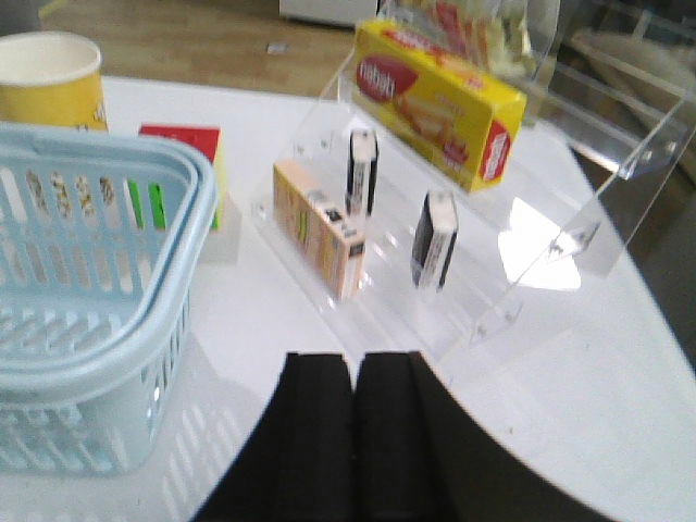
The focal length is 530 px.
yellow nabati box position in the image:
(440, 103)
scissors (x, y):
not in view
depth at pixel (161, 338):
289 mm
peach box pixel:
(319, 228)
